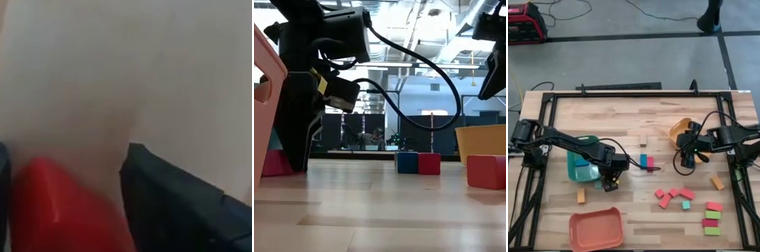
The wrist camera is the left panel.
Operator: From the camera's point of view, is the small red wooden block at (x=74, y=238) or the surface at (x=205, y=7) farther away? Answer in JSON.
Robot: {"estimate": "surface at (x=205, y=7)"}
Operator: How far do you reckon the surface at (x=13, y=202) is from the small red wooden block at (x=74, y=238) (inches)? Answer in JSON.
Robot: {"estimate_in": 0.9}
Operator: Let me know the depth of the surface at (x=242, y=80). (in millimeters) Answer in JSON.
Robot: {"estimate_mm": 116}
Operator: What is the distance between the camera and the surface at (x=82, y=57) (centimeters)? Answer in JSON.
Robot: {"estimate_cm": 9.6}
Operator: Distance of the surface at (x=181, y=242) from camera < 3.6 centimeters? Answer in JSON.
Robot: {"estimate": false}
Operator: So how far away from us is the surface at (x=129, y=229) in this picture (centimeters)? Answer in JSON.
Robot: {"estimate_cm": 10.3}
